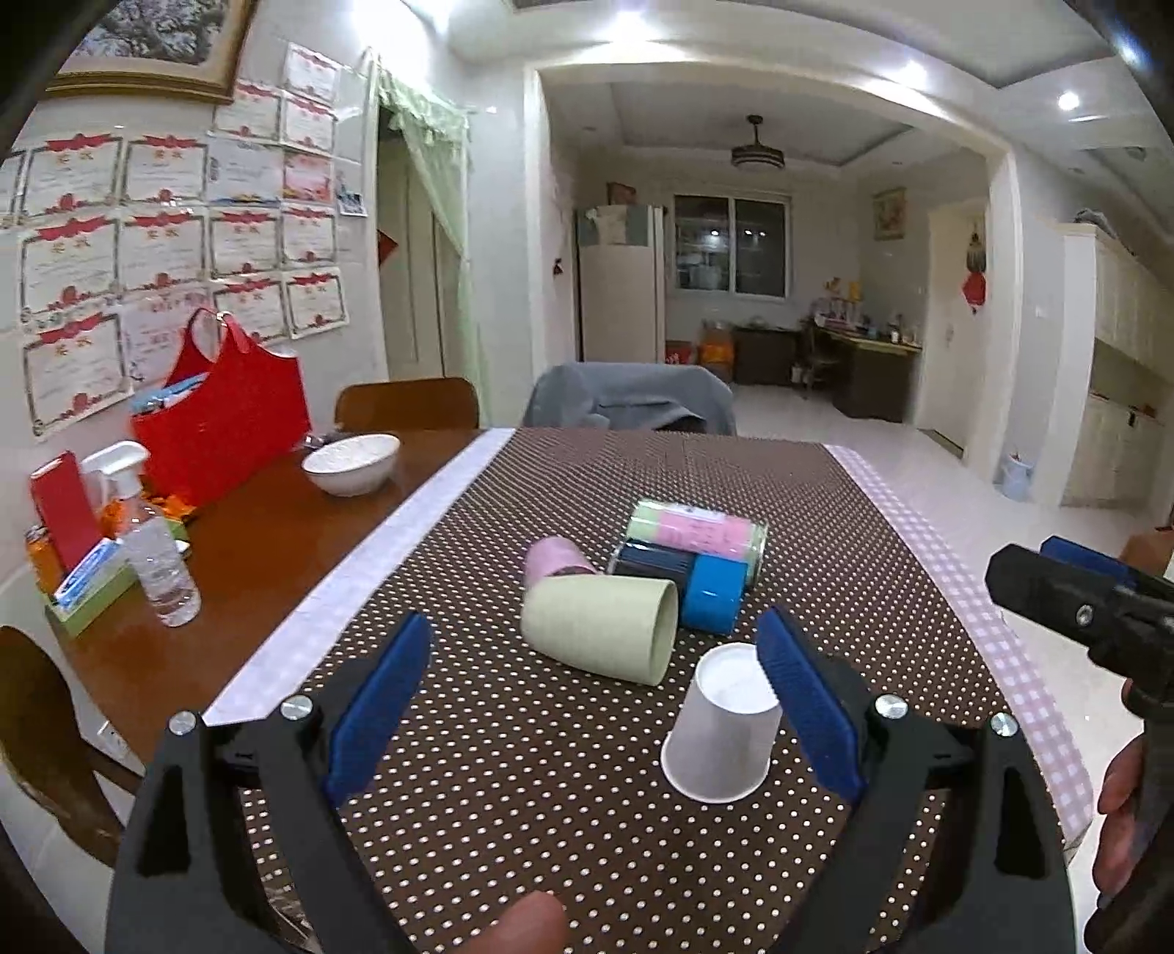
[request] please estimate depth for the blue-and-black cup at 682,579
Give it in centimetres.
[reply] Its depth is about 34.8 cm.
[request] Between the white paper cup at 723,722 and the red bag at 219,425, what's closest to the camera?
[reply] Looks like the white paper cup.
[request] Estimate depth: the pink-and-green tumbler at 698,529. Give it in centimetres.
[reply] 41.1 cm.
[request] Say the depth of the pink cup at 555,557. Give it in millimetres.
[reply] Looks like 386 mm.
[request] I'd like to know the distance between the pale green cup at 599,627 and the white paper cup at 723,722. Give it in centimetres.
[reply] It comes to 11.5 cm.
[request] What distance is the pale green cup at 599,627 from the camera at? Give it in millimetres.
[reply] Close to 294 mm.
